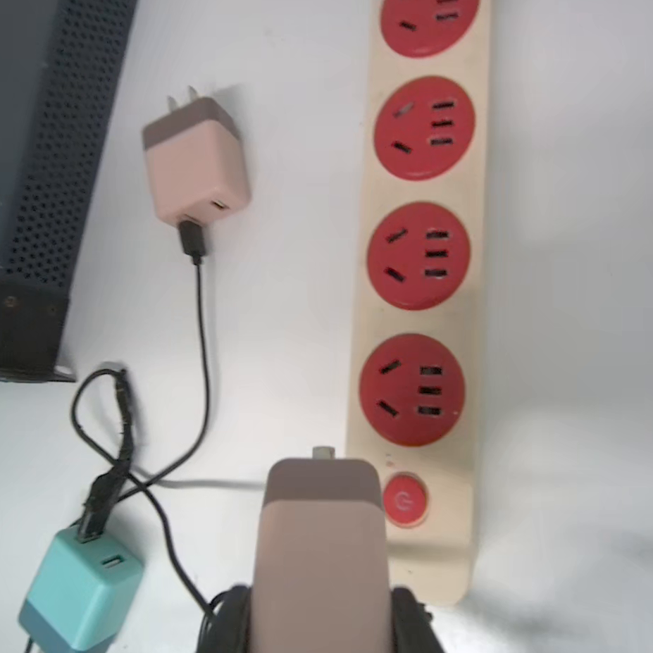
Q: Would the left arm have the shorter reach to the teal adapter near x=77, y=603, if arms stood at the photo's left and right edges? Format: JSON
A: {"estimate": "yes"}
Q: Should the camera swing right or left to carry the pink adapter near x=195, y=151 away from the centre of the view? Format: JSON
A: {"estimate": "right"}
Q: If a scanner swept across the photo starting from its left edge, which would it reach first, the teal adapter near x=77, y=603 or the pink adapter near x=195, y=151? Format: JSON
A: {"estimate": "the teal adapter"}
